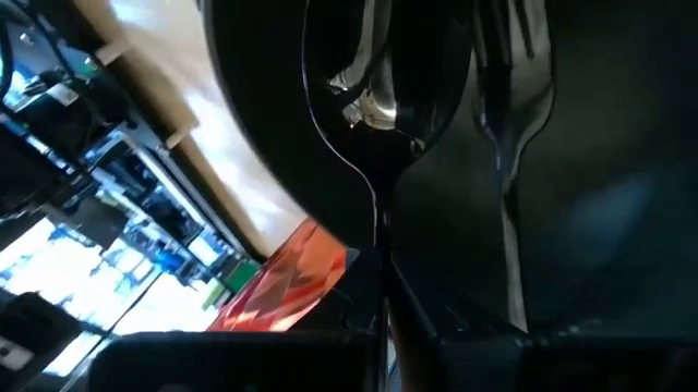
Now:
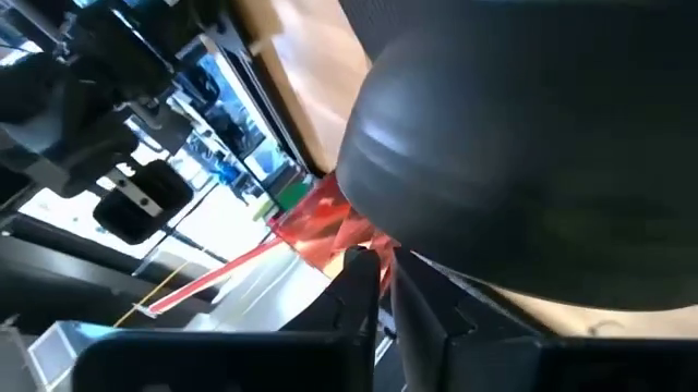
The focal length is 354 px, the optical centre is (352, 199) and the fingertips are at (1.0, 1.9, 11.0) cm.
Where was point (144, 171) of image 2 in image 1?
[13, 303]
